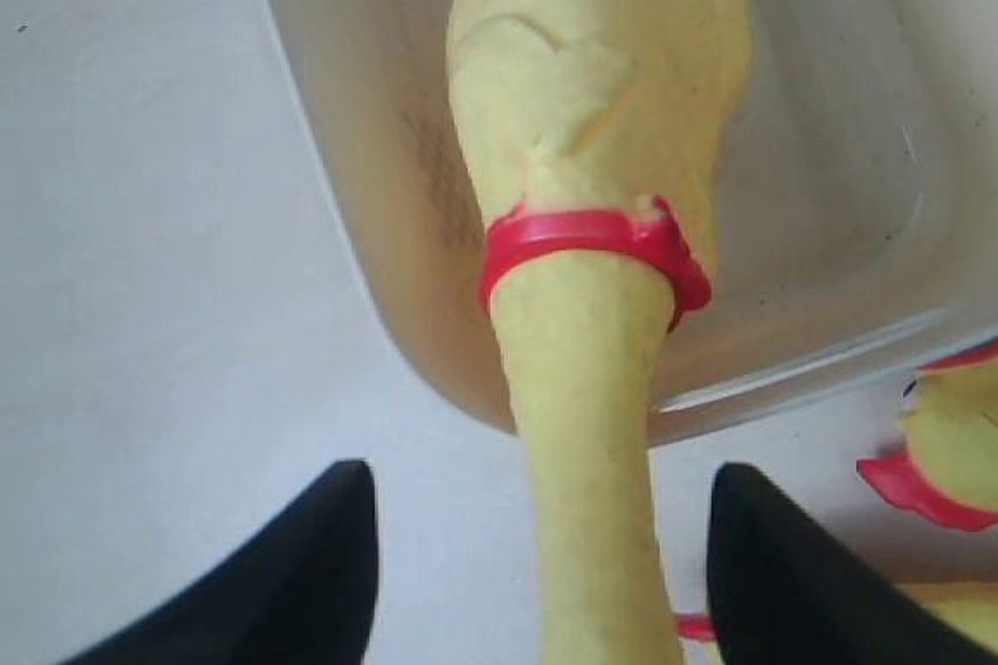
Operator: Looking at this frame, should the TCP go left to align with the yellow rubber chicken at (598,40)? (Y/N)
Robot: N
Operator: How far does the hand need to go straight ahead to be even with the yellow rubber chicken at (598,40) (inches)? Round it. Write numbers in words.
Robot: three inches
